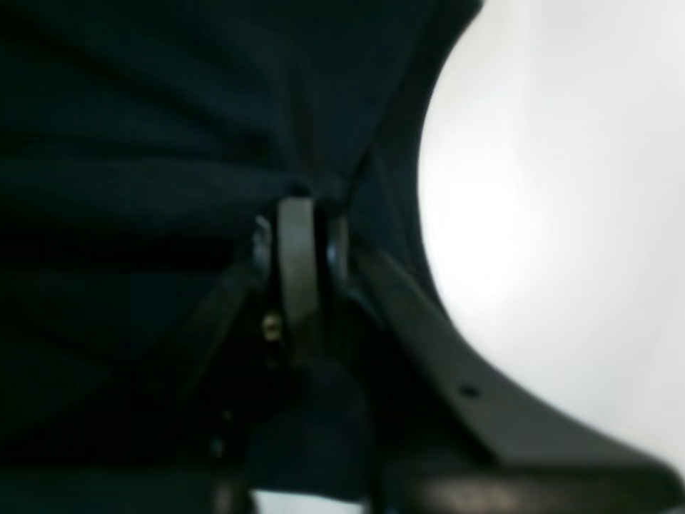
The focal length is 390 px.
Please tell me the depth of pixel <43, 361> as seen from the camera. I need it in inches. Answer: 4.8 inches from the camera.
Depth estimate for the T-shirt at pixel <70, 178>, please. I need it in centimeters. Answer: 11.9 centimeters.
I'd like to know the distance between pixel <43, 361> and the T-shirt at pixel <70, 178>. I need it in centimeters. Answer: About 6.1 centimeters apart.
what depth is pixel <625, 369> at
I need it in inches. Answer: Close to 6.9 inches.
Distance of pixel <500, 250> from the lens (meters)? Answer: Depth: 0.162 meters.
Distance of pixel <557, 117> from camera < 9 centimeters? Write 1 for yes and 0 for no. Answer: 0
